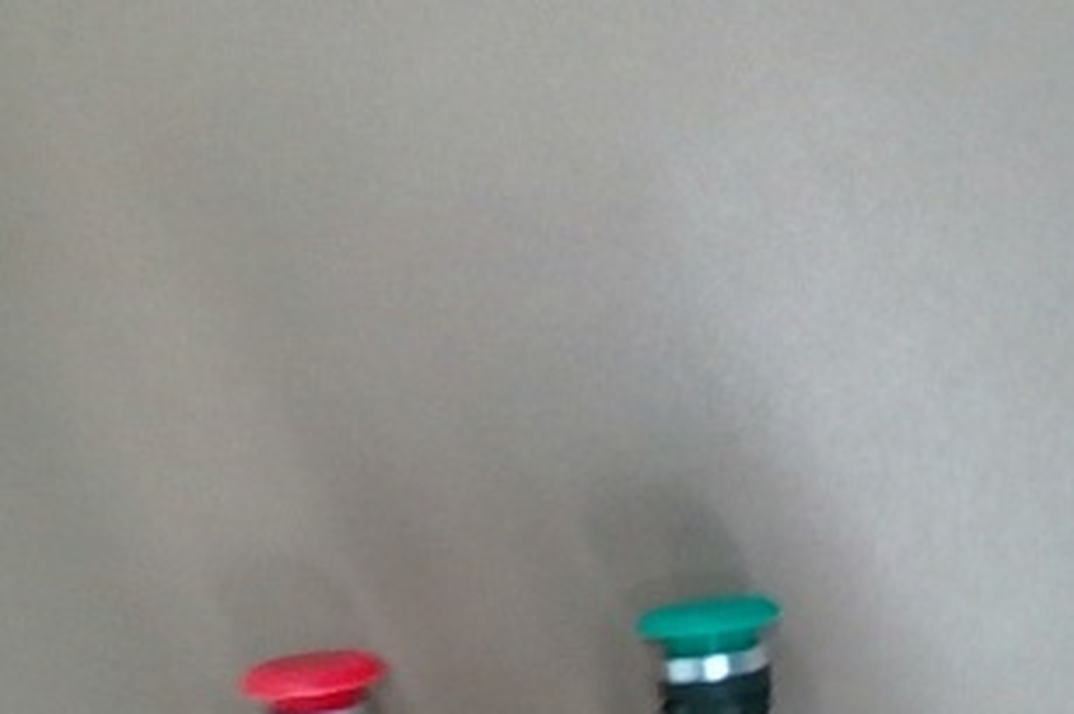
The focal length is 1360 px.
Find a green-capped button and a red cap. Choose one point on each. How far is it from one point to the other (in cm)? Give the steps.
Green-capped button: at (701, 624), depth ≈ 34.6 cm
Red cap: at (313, 684), depth ≈ 36.3 cm
Offset across the image ≈ 10.4 cm
Depth offset = 36.3 - 34.6 = 1.7 cm
Total distance = √(offset across the image² + depth offset²) = √(10.4² + 1.7²) = 10.5 cm
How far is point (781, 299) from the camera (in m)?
0.37
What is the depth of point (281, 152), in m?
0.39
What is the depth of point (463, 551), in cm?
38.7
